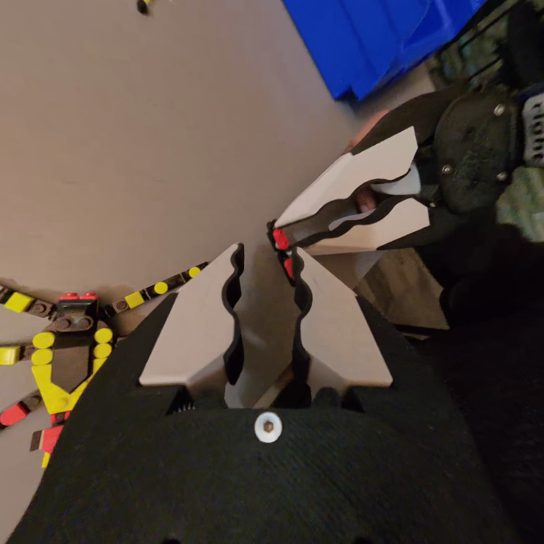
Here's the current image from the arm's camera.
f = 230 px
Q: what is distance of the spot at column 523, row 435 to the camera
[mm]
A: about 160 millimeters
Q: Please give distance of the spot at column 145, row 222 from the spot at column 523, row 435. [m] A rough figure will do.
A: about 0.30 meters
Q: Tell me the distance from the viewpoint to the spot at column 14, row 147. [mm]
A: about 128 millimeters
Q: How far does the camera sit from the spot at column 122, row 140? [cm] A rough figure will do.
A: about 15 centimeters
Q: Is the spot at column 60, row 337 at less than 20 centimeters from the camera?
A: yes
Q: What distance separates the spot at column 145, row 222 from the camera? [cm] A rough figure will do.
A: about 16 centimeters
